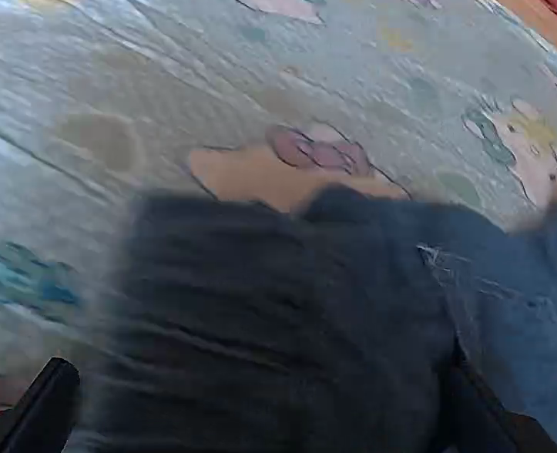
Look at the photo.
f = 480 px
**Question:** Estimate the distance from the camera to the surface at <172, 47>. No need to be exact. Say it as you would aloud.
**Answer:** nineteen centimetres

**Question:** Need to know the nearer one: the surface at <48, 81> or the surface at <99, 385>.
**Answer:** the surface at <99, 385>

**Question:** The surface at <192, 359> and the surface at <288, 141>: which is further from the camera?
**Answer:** the surface at <288, 141>

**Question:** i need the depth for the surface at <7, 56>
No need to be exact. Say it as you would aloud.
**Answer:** fifteen centimetres

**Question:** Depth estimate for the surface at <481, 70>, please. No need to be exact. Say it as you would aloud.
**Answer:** thirty-two centimetres

